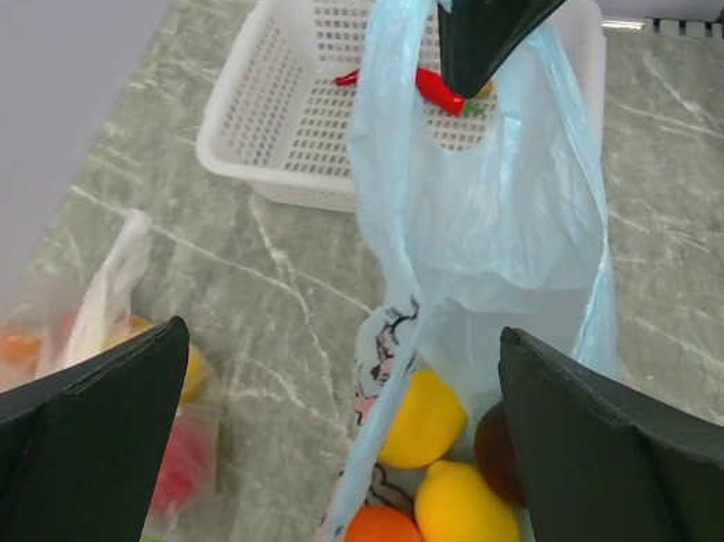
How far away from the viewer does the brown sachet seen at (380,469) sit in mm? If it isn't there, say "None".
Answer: None
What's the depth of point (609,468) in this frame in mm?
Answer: about 81 mm
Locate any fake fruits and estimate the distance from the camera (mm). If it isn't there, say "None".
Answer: (465,520), 371 mm
